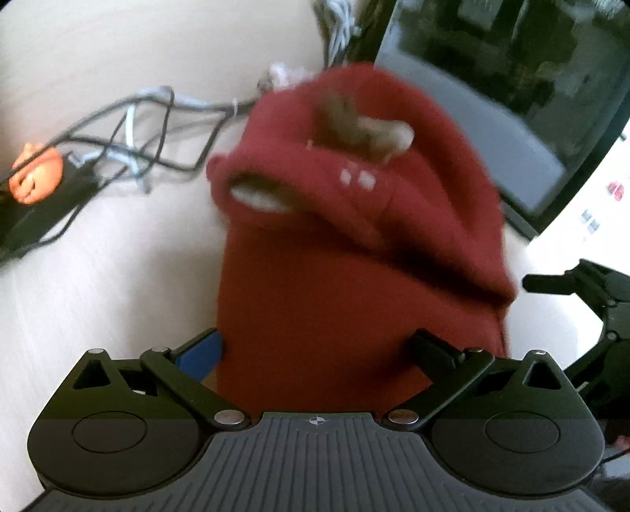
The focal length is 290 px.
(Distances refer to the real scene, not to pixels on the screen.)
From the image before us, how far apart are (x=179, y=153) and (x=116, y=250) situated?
0.139 m

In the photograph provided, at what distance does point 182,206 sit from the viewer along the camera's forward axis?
0.252m

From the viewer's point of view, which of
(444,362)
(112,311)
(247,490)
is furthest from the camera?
(112,311)

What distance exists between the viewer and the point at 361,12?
30.6 cm

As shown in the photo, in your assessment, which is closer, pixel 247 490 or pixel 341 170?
pixel 247 490

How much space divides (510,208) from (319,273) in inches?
13.30

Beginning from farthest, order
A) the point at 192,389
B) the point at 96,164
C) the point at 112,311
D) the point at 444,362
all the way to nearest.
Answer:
the point at 96,164 → the point at 112,311 → the point at 444,362 → the point at 192,389

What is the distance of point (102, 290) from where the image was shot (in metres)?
0.184

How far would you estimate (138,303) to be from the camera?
0.189m

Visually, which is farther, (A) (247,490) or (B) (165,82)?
(B) (165,82)

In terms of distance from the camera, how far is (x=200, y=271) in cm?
21.9

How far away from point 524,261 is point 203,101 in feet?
1.585

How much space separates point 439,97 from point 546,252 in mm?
296

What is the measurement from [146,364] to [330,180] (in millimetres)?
106

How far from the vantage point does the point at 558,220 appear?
0.423m

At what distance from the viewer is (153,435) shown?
49 mm

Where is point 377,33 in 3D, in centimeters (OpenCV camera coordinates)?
(8.3, -32.2, 31.4)

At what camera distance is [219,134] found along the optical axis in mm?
326

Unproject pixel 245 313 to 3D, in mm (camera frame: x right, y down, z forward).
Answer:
(-36, 25, 144)

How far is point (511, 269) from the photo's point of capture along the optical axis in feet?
1.054

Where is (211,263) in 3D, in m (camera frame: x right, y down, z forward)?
(-0.085, 0.000, 0.226)

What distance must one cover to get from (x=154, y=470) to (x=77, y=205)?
0.947 feet
